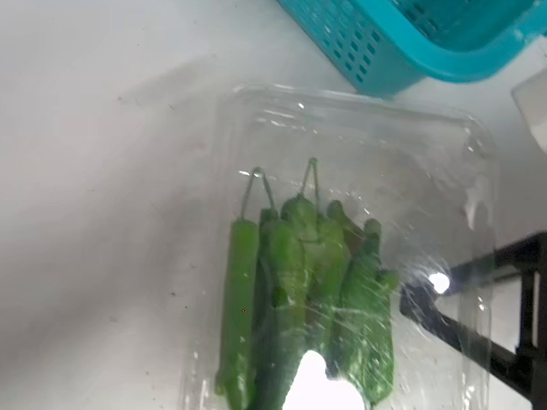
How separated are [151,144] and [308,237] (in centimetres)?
12.3

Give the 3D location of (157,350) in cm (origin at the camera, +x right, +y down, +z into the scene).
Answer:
(-6.7, 7.8, 25.2)

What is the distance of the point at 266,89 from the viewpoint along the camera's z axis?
301 millimetres

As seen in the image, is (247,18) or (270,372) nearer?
(270,372)

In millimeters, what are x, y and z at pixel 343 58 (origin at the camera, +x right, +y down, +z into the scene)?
(44, -87, 285)

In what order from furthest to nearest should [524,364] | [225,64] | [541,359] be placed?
1. [225,64]
2. [524,364]
3. [541,359]

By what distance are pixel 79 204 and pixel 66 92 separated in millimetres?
72

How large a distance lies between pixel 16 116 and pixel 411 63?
0.777 feet

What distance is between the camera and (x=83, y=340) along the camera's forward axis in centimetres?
24.8

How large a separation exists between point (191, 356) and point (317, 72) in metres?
0.19

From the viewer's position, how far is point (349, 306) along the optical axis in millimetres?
217

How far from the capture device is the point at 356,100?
12.04 inches

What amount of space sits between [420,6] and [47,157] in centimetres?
27.5

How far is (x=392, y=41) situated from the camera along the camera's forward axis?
19.8cm

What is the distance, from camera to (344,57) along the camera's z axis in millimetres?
283

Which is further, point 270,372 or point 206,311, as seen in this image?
point 206,311

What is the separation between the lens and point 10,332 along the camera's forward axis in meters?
0.24

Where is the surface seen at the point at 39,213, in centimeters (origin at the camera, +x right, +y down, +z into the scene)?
(-14.2, 0.5, 26.2)

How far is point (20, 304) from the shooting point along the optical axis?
0.25m

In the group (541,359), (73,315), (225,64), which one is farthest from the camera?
(225,64)

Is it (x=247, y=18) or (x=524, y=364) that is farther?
(x=247, y=18)

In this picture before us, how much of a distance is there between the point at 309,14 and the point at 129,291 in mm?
194

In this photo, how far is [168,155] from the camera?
281 mm
